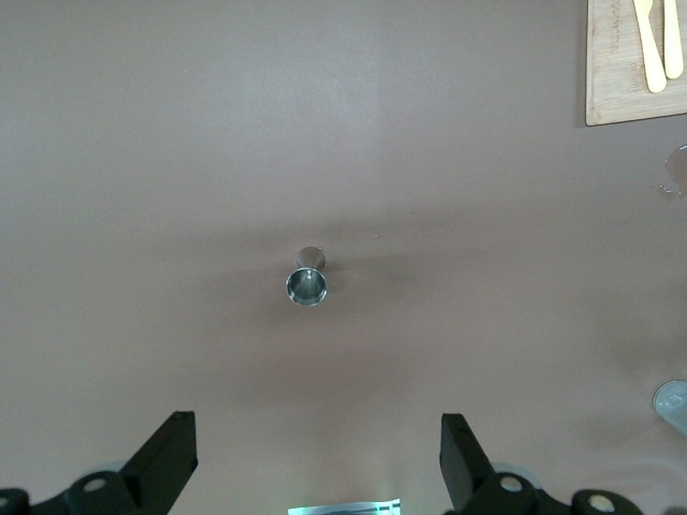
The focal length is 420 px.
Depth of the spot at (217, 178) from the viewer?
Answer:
About 55.7 centimetres
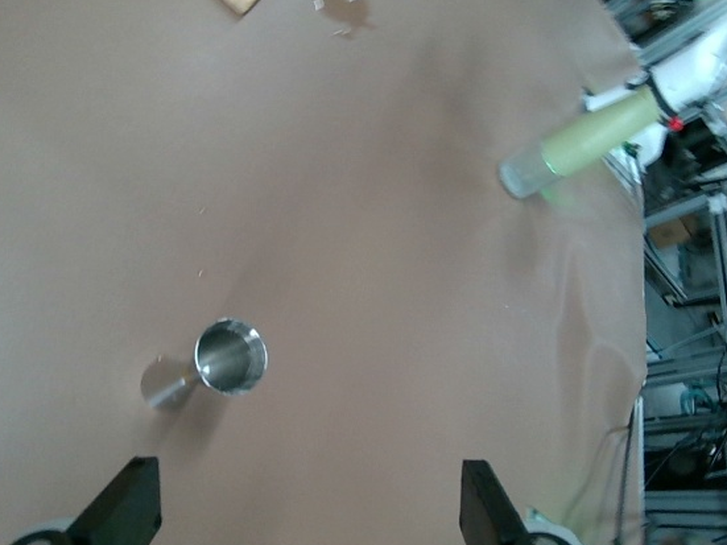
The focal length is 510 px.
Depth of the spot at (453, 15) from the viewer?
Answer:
About 91.4 centimetres
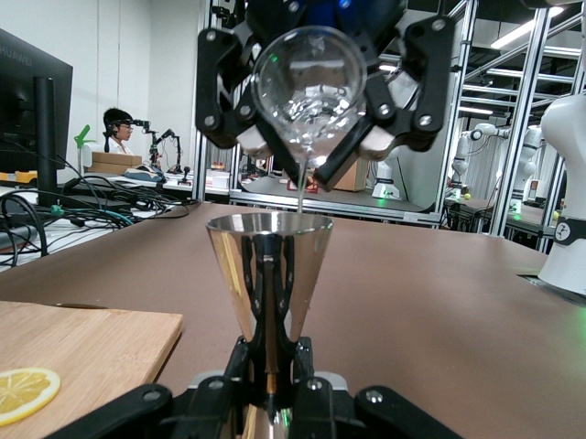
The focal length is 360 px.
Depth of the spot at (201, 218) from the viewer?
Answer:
About 108.6 centimetres
